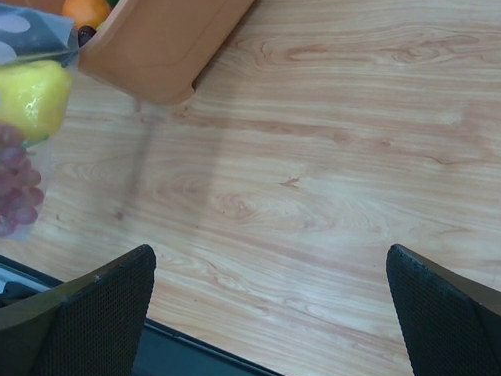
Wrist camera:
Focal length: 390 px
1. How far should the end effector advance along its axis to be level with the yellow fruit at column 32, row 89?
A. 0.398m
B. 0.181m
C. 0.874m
B
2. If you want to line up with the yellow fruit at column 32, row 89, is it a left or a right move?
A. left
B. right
A
